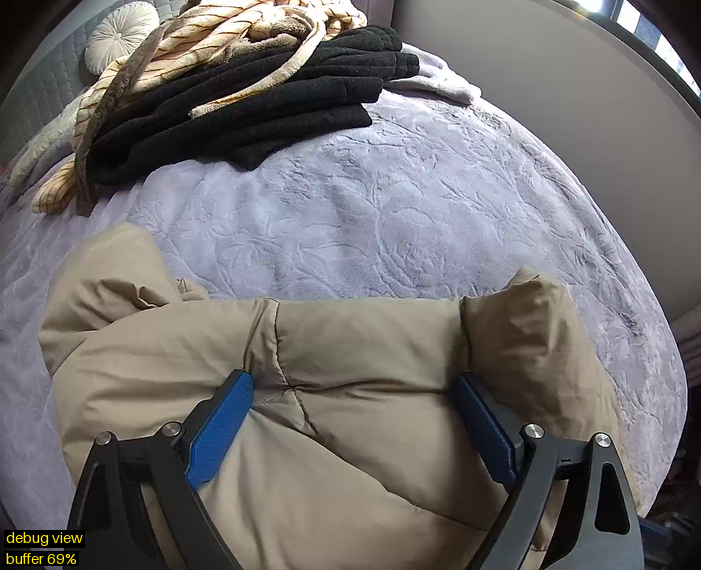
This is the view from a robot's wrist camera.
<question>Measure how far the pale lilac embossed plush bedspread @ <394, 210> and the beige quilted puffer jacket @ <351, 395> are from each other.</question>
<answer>About 16.0 centimeters.</answer>
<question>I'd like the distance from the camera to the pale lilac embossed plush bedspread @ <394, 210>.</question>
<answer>About 21.6 centimeters.</answer>
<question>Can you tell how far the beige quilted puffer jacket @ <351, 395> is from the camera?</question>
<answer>About 10.8 centimeters.</answer>
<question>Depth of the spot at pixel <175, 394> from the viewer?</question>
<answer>About 9.7 centimeters.</answer>
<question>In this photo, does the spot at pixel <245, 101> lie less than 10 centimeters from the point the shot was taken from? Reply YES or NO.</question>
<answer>NO.</answer>
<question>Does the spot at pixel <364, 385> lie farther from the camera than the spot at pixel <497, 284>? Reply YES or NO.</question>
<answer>NO.</answer>
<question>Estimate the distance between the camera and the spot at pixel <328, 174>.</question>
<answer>About 23.3 centimeters.</answer>
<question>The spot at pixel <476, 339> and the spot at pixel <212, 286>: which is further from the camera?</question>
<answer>The spot at pixel <212, 286>.</answer>
